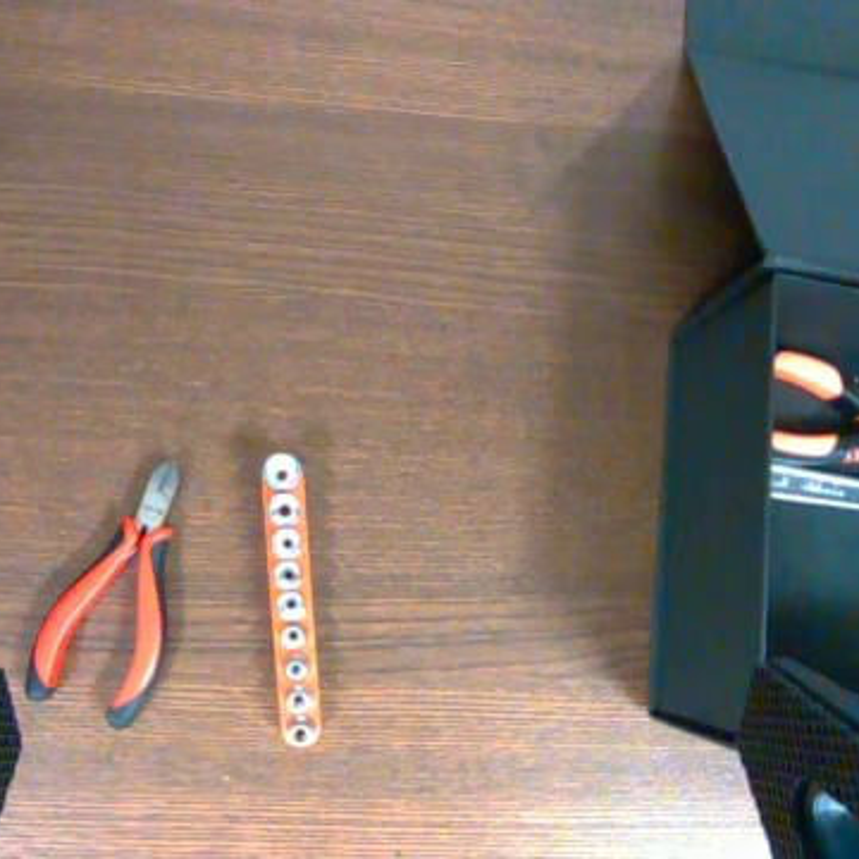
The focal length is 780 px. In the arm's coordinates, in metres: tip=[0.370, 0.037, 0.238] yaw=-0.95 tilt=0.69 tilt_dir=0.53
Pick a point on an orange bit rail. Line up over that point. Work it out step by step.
Orange bit rail: pixel (287, 602)
Spot straight below the gripper: (340, 640)
Error right in the image: about -0.023 m
Error up in the image: about 0.016 m
Image right, in the arm's axes = (cos(yaw), sin(yaw)) = (cos(-0.95), sin(-0.95)) = (0.582, -0.813)
Image up, in the arm's axes = (-sin(yaw), cos(yaw)) = (0.813, 0.582)
Move = error right * image right + error up * image up = -0.023 * (0.582, -0.813) + 0.016 * (0.813, 0.582) = (0.000, 0.028) m
Target = tip + move = (0.370, 0.037) + (0.000, 0.028) = (0.370, 0.065) m
Length of the move = sqrt(0.000^2 + 0.028^2) = 0.028 m
Already lined up (within 0.02 m)? 0.028 >= 0.02, so no
